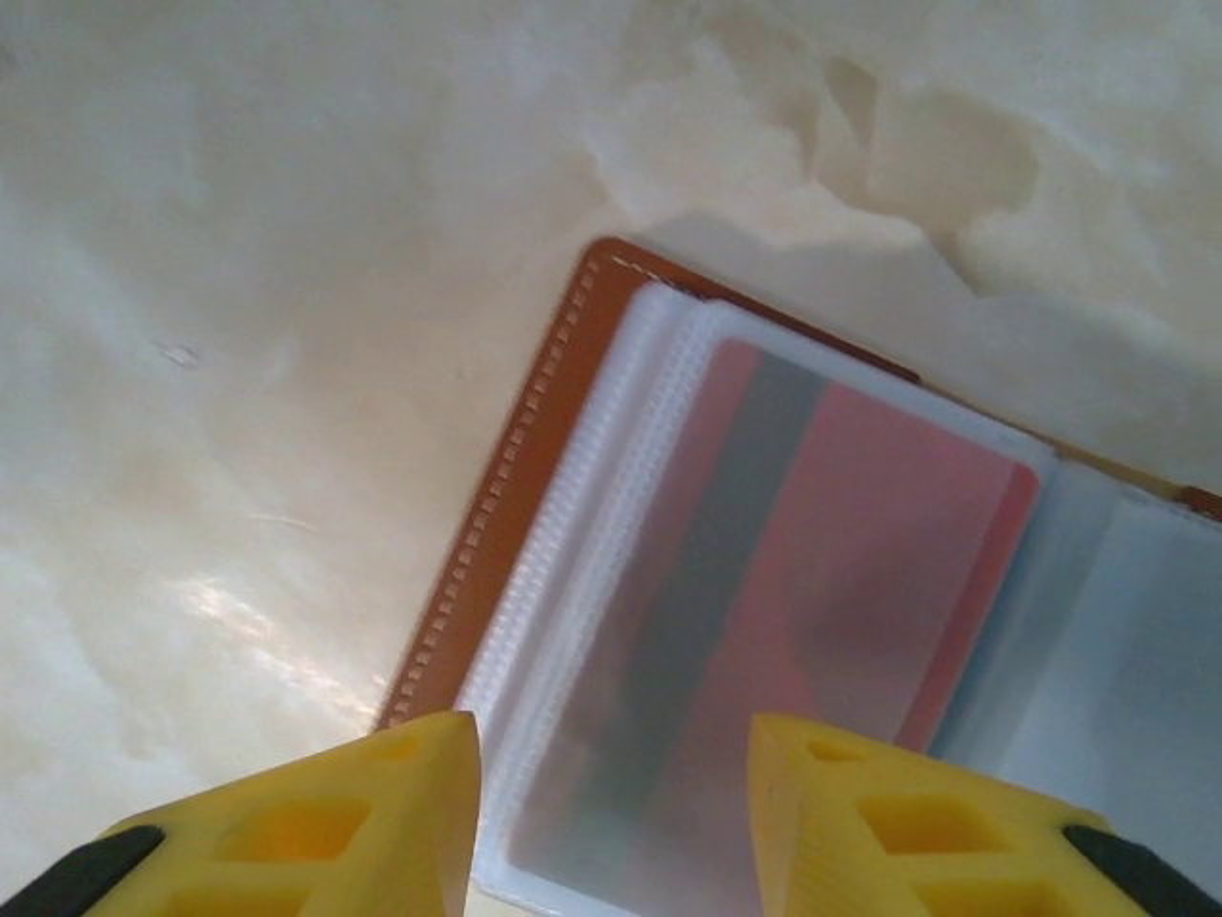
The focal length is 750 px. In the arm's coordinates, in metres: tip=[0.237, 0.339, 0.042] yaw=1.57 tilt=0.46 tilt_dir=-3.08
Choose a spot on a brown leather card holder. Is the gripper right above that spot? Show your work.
Brown leather card holder: pixel (501, 501)
Where the gripper would land: (619, 698)
Gap right in the picture ≈ -0.020 m
Gap up in the picture ≈ 0.030 m
Picture right, in the arm's axes = (cos(yaw), sin(yaw)) = (cos(1.57), sin(1.57)) = (0.001, 1.000)
Picture up, in the arm's axes = (-sin(yaw), cos(yaw)) = (-1.000, 0.001)
Move = gap right × picture right + gap up × picture up = -0.020 × (0.001, 1.000) + 0.030 × (-1.000, 0.001) = (-0.030, -0.020) m
Goal = tip + move = (0.237, 0.339) + (-0.030, -0.020) = (0.207, 0.319) m
Length of the move = √((-0.030)² + (-0.020)²) = 0.036 m
Lined up (within 0.02 m)? 0.036 ≥ 0.02, so no
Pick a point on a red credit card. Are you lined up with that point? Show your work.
Red credit card: pixel (860, 554)
Where the gripper would land: (619, 698)
Gap right in the picture ≈ 0.036 m
Gap up in the picture ≈ 0.022 m
Picture right, in the arm's axes = (cos(yaw), sin(yaw)) = (cos(1.57), sin(1.57)) = (0.001, 1.000)
Picture up, in the arm's axes = (-sin(yaw), cos(yaw)) = (-1.000, 0.001)
Move = gap right × picture right + gap up × picture up = 0.036 × (0.001, 1.000) + 0.022 × (-1.000, 0.001) = (-0.022, 0.036) m
Goal = tip + move = (0.237, 0.339) + (-0.022, 0.036) = (0.215, 0.375) m
Length of the move = √((-0.022)² + 0.036²) = 0.042 m
Lined up (within 0.02 m)? 0.042 ≥ 0.02, so no
